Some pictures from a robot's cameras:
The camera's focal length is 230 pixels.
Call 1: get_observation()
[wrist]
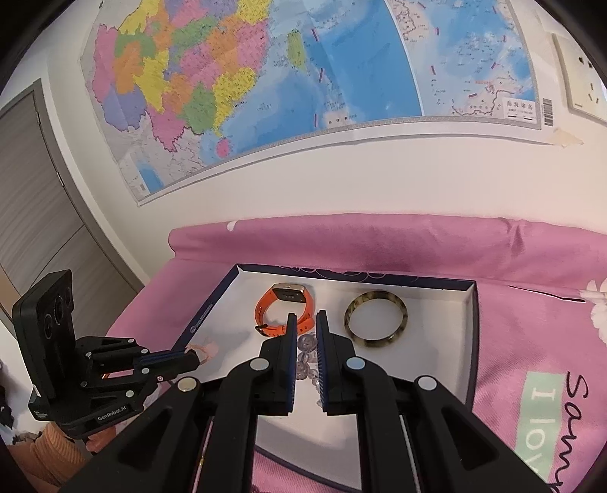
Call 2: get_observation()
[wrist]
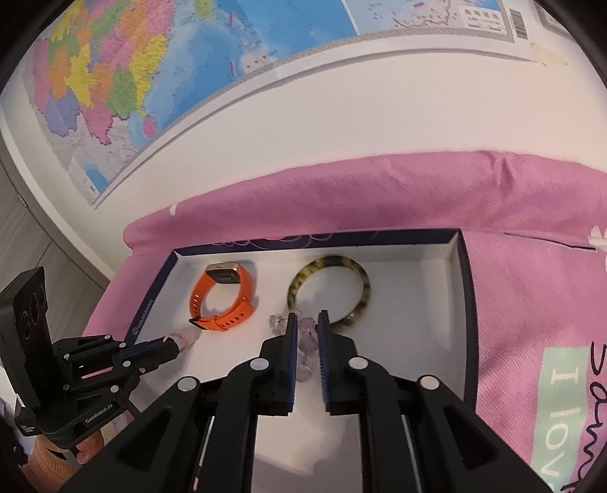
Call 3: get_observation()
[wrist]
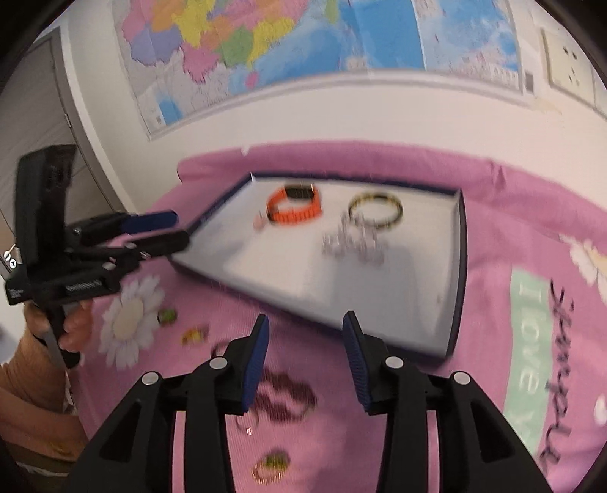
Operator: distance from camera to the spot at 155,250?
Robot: 5.6 inches
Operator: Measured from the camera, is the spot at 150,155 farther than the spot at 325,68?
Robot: yes
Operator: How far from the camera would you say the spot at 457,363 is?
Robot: 4.9 inches
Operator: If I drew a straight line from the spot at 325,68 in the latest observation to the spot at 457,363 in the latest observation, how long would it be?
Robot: 14.7 inches
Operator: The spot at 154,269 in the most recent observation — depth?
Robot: 11.1 inches
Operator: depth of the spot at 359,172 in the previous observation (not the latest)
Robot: 7.8 inches
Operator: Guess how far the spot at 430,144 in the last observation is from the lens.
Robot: 10.1 inches
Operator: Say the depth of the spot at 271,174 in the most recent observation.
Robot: 12.7 inches
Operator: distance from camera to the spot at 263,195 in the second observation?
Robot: 9.8 inches
